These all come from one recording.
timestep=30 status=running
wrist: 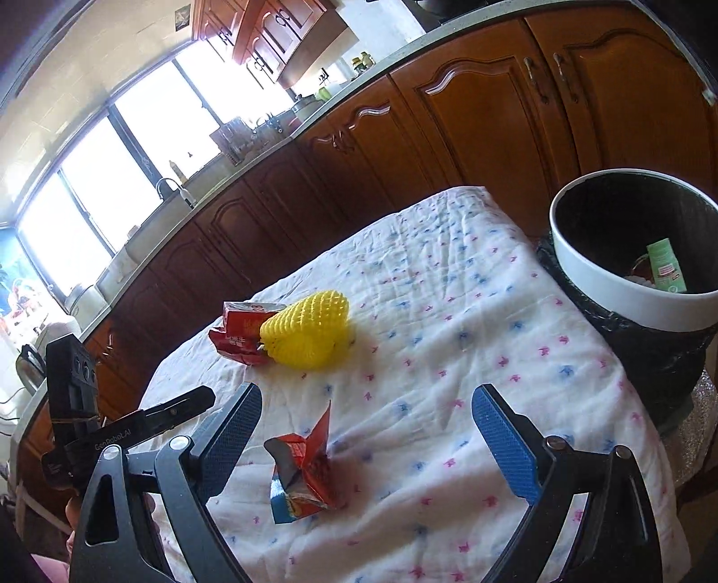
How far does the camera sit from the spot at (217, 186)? That's 1.300 m.
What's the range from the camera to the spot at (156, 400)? 0.455 m from the camera.
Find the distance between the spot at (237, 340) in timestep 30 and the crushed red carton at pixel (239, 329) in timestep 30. Somewhere around 0.013 m.
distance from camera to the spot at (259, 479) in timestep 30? It's about 0.186 m away.
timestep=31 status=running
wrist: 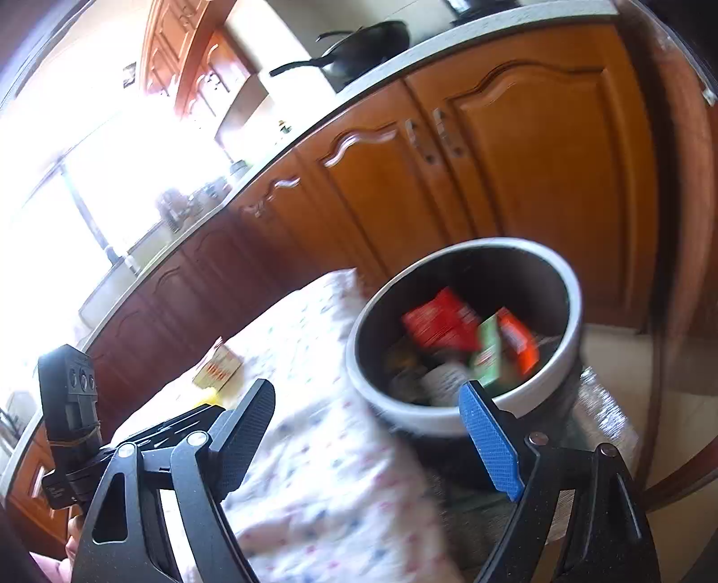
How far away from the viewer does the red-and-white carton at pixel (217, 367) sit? The red-and-white carton at pixel (217, 367) sits about 0.360 m away.
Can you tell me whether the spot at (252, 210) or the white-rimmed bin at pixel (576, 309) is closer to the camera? The white-rimmed bin at pixel (576, 309) is closer to the camera.
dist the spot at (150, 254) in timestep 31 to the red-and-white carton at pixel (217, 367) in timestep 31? Somewhere around 1.720 m.
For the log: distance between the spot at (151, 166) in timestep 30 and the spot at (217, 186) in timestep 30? It's about 0.811 m.
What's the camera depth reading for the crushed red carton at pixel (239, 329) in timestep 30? Roughly 0.276 m.
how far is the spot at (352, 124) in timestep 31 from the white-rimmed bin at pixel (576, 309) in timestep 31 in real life Best guess: 0.615 m.
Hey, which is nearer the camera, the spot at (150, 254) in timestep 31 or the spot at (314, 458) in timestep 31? The spot at (314, 458) in timestep 31 sits closer.
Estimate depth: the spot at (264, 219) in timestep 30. It's 1.354 m away.
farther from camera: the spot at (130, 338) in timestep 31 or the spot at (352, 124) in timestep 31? I think the spot at (130, 338) in timestep 31.
